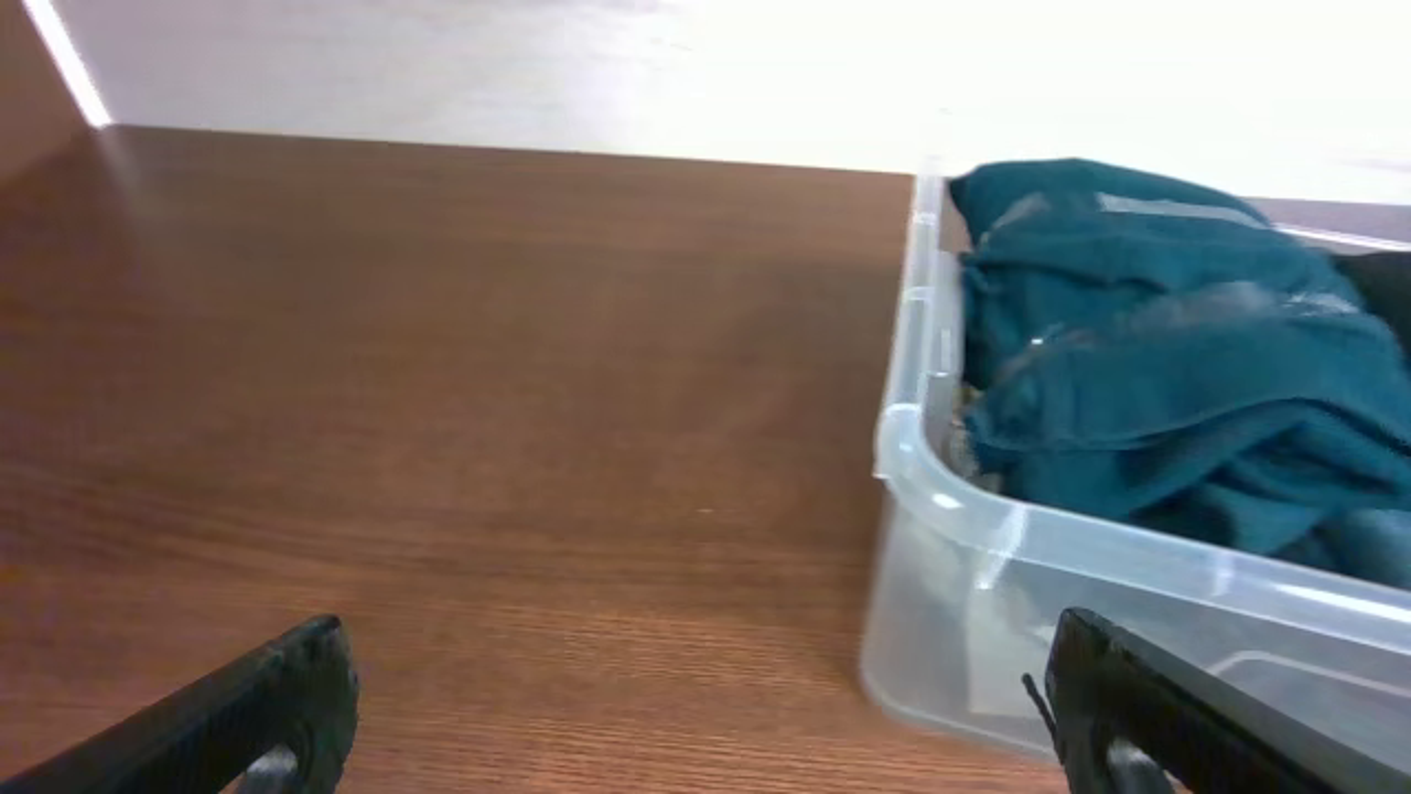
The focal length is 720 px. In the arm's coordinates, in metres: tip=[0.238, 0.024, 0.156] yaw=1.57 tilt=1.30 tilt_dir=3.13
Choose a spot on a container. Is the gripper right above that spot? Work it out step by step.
Container: pixel (993, 561)
Spot straight below the gripper: below the image
Gap right in the image ≈ 0.071 m
Gap up in the image ≈ 0.052 m
Image right, in the arm's axes = (cos(yaw), sin(yaw)) = (cos(1.57), sin(1.57)) = (0.001, 1.000)
Image up, in the arm's axes = (-sin(yaw), cos(yaw)) = (-1.000, 0.001)
Move = gap right × image right + gap up × image up = 0.071 × (0.001, 1.000) + 0.052 × (-1.000, 0.001) = (-0.052, 0.071) m
New position = tip + move = (0.238, 0.024) + (-0.052, 0.071) = (0.186, 0.095) m
Length of the move = √((-0.052)² + 0.071²) = 0.088 m
Lined up (within 0.02 m)? 0.088 ≥ 0.02, so no
